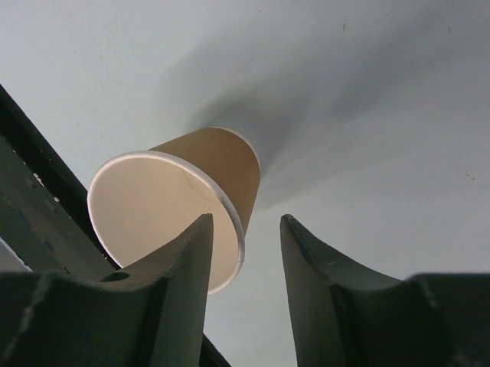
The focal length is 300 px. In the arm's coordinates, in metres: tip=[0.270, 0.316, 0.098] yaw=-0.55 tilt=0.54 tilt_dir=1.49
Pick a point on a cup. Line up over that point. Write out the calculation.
Cup: at (221, 164)
Going straight down, the gripper lands at: (245, 219)
Gap right in the picture ≈ -0.015 m
Gap up in the picture ≈ 0.023 m
Picture right, in the arm's axes = (cos(yaw), sin(yaw)) = (cos(-0.55), sin(-0.55)) = (0.853, -0.523)
Picture up, in the arm's axes = (-sin(yaw), cos(yaw)) = (0.523, 0.853)
Move = gap right × picture right + gap up × picture up = -0.015 × (0.853, -0.523) + 0.023 × (0.523, 0.853) = (-0.001, 0.027) m
Goal = tip + move = (0.270, 0.316) + (-0.001, 0.027) = (0.269, 0.343) m
Length of the move = √((-0.001)² + 0.027²) = 0.027 m
Already lined up (within 0.02 m)? 0.027 ≥ 0.02, so no
